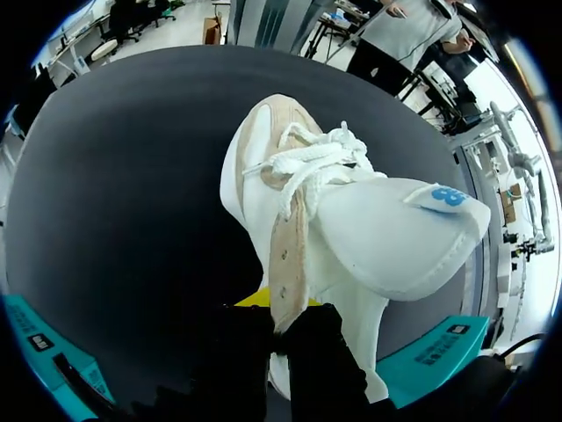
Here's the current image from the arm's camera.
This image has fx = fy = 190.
> Need depth of the spot at <386, 142> from the camera. (Unit: inches)
around 12.8 inches
> Estimate the true distance between the spot at <427, 170> and the spot at <169, 80>. (Unit: inches)
around 24.4 inches
> Depth-wise, the spot at <427, 170> or the spot at <123, 249>: which comes first?
the spot at <123, 249>
> Depth of the spot at <169, 80> from the viewer? (Unit: inches)
around 9.1 inches
